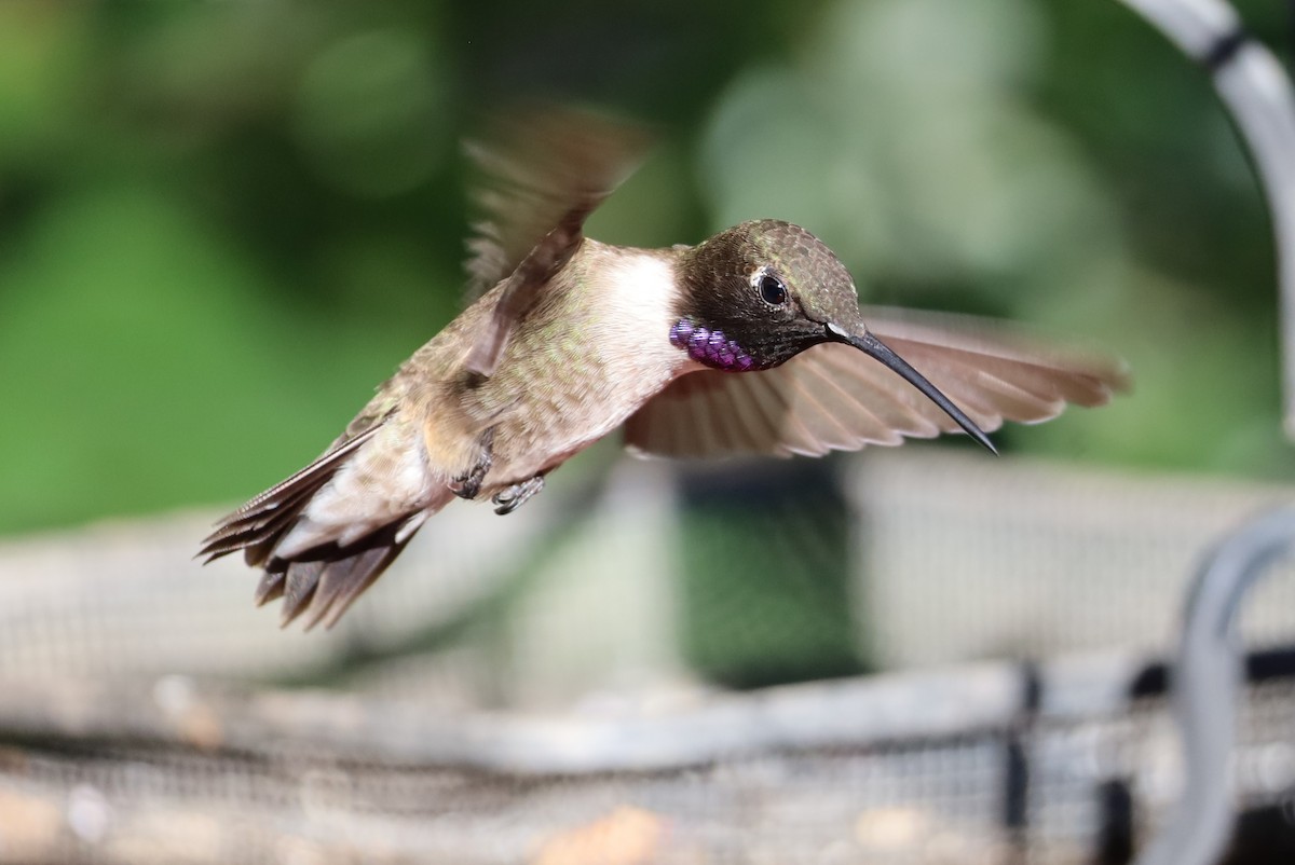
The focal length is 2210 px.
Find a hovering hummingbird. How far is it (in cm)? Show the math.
Pixel: (627, 370)
Edges: (206, 539), (1113, 364)
Apparent size = sqrt((1113 - 206)**2 + (539 - 364)**2) = 924 px
Real size ~ 7.7 cm
Distance = focal length * real size / apparent size = 2210 * 7.7 / 924 = 18.4 cm
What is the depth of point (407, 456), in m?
0.192
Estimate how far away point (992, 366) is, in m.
0.202
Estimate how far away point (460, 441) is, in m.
0.186
